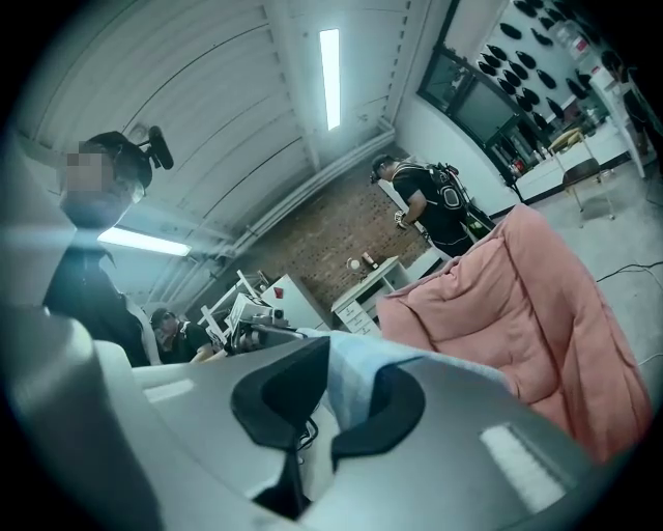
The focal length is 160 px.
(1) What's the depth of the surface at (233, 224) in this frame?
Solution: roughly 2.45 m
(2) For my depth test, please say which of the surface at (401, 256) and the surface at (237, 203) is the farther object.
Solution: the surface at (401, 256)
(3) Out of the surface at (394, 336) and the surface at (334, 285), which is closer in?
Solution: the surface at (394, 336)
